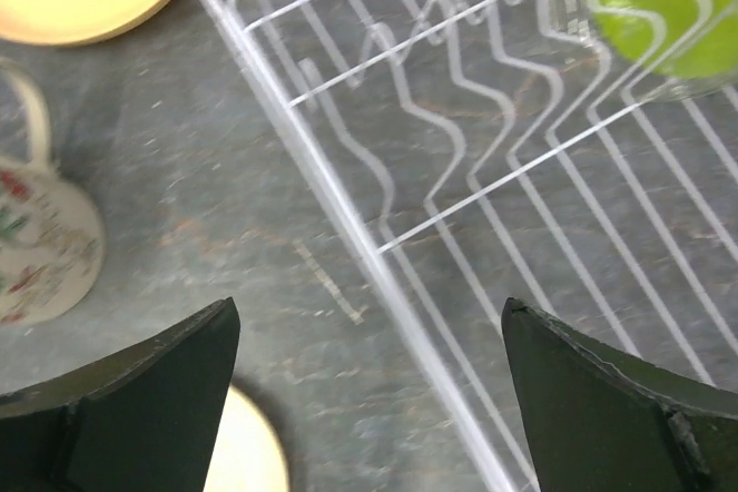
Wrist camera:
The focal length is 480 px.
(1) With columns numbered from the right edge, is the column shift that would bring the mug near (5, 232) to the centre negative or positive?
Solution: negative
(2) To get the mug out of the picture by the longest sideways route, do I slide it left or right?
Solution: right
